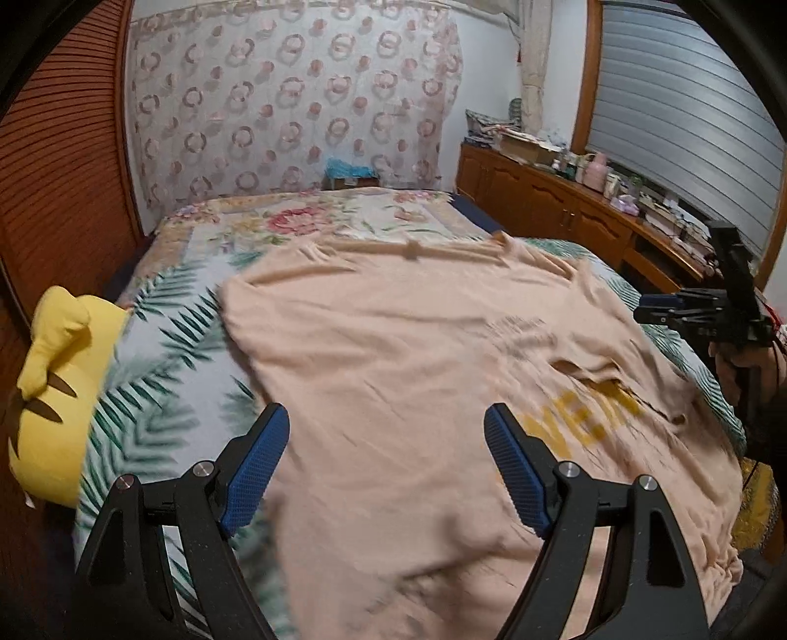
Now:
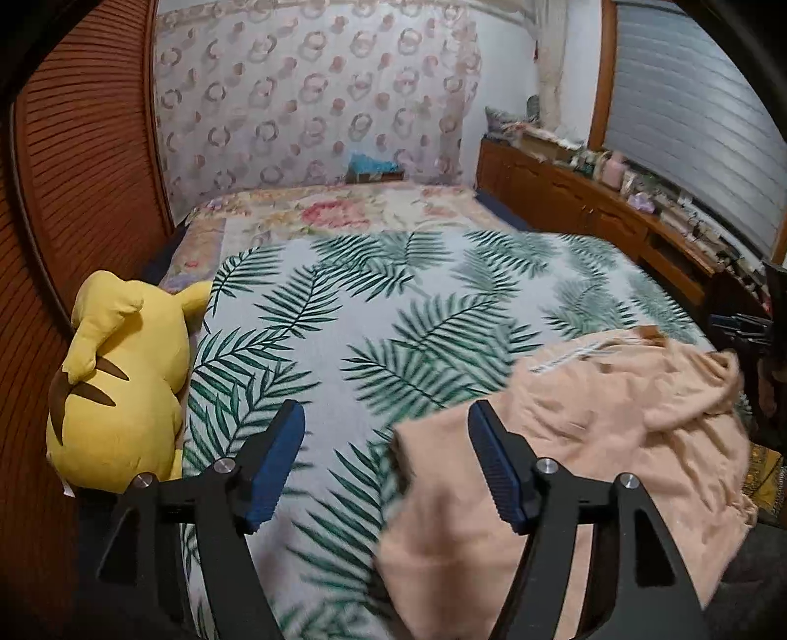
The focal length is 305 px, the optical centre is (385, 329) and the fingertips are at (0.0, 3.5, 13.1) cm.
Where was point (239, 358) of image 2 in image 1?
[135, 388]
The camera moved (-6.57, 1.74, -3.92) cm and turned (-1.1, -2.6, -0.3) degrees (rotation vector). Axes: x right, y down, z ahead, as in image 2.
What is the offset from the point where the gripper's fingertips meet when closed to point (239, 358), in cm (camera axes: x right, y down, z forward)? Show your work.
Same point in image 1: (135, 388)
Lens distortion: too large to triangulate
Depth ≈ 21.2 cm
Right of the camera ≈ -11.2 cm
Down from the camera ≈ 2.2 cm
Offset = (right, down, depth) − fingertips = (-11.2, 2.2, 21.2) − (0.0, 3.5, 13.1) = (-11.2, -1.3, 8.1) cm
Between the fingers? no
